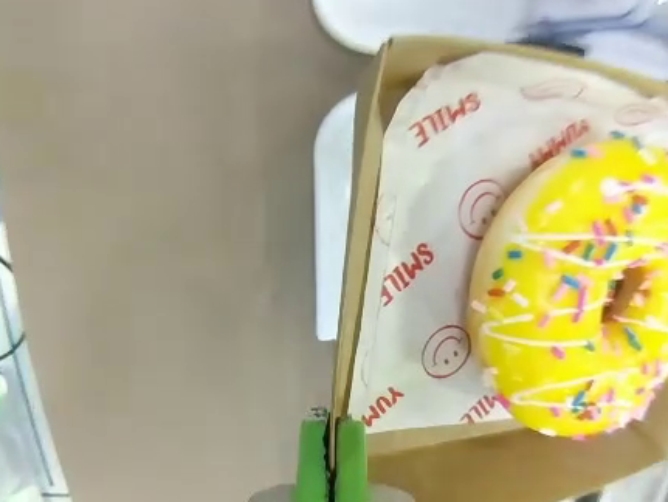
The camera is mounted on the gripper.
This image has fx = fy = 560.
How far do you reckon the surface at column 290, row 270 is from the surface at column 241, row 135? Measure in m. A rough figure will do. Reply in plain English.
A straight line from the surface at column 290, row 270 to the surface at column 241, row 135 would be 0.11 meters long.

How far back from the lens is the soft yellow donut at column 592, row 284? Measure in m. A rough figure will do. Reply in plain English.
The picture puts the soft yellow donut at column 592, row 284 at a depth of 0.13 meters.

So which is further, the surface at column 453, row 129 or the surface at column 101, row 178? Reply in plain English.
Of the surface at column 453, row 129 and the surface at column 101, row 178, the more distant from the viewpoint is the surface at column 101, row 178.

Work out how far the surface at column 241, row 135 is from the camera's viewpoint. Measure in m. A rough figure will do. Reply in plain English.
The surface at column 241, row 135 sits 0.39 meters from the camera.

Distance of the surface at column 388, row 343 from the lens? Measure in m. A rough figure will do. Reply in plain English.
The estimated depth of the surface at column 388, row 343 from the camera is 0.16 meters.

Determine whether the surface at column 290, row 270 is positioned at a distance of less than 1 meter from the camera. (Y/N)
Y

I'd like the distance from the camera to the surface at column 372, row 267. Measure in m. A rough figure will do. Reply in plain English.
Relative to the camera, the surface at column 372, row 267 sits at a depth of 0.15 meters.

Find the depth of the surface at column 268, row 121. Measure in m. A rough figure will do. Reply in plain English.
In this image, the depth of the surface at column 268, row 121 is roughly 0.39 meters.

